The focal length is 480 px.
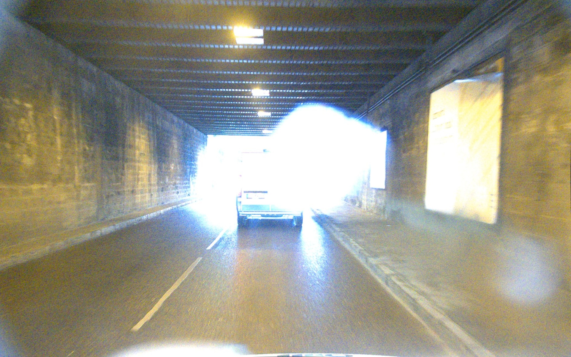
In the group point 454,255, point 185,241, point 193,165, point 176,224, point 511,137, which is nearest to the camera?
point 511,137

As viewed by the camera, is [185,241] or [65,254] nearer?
[65,254]

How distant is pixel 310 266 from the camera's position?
319 inches

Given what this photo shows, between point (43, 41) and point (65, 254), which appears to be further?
point (43, 41)

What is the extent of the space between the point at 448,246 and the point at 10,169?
27.5 feet

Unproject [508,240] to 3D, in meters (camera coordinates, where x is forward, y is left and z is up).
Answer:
(7.32, -3.32, -0.94)

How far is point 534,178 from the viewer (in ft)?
21.9

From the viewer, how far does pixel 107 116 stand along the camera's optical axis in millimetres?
14527

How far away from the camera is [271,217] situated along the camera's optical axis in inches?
568

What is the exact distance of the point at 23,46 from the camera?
974 centimetres

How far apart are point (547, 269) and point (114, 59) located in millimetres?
13052

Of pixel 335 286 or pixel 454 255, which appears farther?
pixel 454 255

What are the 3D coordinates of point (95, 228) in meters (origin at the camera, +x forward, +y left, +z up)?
(12.08, 4.91, -1.27)

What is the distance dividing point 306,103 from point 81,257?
1504 cm

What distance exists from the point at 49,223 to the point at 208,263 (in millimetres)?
4561

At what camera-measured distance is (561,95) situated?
6100mm

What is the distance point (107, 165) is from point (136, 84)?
4475mm

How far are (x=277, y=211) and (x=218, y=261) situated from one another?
5170 millimetres

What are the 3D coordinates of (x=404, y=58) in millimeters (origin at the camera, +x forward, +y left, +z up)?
(13520, -3215, 3153)

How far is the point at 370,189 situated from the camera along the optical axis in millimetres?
18381

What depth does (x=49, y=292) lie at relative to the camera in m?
6.26

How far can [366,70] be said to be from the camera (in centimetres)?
1495

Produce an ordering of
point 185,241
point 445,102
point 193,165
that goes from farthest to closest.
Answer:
1. point 193,165
2. point 185,241
3. point 445,102
